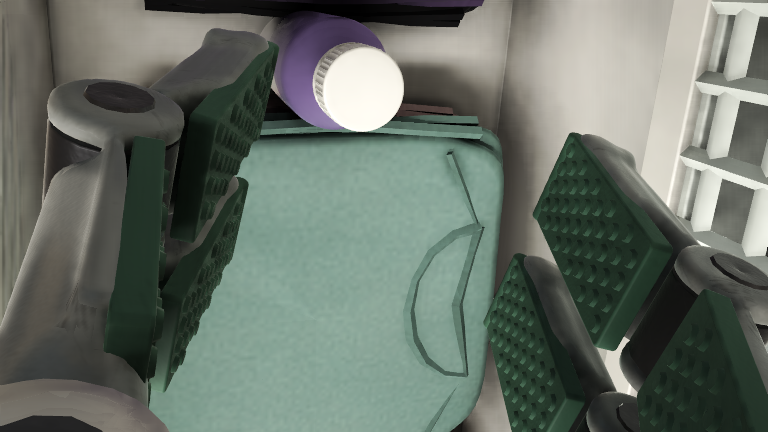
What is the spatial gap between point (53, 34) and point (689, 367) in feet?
1.22

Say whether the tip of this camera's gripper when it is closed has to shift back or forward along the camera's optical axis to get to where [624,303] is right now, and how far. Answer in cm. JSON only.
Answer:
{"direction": "back", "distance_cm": 2.9}

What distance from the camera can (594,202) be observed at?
0.12 meters

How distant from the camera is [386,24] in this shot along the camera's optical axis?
16.18 inches

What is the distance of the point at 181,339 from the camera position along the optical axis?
10.8cm

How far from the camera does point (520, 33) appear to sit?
1.385 feet

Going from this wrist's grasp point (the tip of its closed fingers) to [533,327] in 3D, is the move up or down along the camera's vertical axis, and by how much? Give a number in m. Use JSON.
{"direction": "down", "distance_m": 0.019}

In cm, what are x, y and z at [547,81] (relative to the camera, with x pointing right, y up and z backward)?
(9.7, 8.0, -39.3)

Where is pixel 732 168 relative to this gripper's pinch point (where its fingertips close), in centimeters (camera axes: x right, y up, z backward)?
(10.4, 1.8, -7.3)

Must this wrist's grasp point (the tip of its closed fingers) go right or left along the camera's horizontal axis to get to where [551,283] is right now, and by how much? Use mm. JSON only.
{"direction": "right", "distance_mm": 33}

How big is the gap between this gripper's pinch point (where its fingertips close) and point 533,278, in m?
0.03

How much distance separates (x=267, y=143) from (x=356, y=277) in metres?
0.09

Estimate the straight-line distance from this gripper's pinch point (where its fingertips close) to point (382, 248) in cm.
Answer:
24.3

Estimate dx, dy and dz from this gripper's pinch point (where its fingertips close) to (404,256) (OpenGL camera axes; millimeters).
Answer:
(10, -20, -247)

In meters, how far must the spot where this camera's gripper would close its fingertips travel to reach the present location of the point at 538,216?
0.03

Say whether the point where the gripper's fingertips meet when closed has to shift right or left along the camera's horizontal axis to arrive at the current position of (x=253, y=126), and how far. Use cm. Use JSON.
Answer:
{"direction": "left", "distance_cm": 2.5}

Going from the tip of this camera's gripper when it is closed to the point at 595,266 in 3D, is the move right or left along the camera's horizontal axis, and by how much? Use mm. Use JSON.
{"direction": "right", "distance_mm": 34}

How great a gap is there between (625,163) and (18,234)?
0.820 ft

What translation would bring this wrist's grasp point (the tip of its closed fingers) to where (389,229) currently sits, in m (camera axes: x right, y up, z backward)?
(0.002, -0.004, -0.241)

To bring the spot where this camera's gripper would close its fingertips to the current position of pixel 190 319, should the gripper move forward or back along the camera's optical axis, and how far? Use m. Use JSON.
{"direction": "back", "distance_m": 0.019}
